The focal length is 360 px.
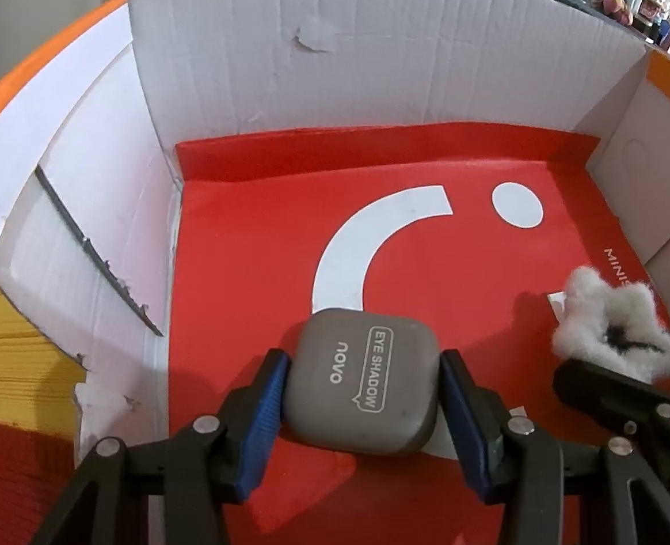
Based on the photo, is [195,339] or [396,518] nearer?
[396,518]

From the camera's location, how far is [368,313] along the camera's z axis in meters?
0.121

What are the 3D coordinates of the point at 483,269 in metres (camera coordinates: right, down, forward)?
(0.069, -0.001, 0.153)

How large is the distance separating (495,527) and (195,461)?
0.102m

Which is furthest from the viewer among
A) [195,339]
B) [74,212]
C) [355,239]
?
[355,239]

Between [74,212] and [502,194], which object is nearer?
[74,212]

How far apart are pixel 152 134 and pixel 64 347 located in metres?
0.107

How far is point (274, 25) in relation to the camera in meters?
0.117

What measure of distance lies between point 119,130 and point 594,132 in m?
0.259

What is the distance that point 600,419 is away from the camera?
90mm

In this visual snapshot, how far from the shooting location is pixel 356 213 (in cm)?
16.7

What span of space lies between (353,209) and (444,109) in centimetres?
7.1

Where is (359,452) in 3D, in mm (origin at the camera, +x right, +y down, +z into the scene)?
(7, 56, 99)

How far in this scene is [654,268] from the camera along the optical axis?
151mm

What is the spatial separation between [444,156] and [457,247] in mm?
58

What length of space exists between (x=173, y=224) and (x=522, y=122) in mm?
196

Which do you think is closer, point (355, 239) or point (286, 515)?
point (286, 515)

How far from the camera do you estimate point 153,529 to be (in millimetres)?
81

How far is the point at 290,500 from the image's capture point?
0.100 meters

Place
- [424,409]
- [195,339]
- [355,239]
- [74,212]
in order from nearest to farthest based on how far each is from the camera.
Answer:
1. [74,212]
2. [424,409]
3. [195,339]
4. [355,239]

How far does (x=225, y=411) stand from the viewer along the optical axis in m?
0.088

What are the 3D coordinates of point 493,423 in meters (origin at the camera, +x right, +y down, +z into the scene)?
(0.039, 0.038, 0.076)

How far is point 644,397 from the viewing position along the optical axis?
0.248 feet
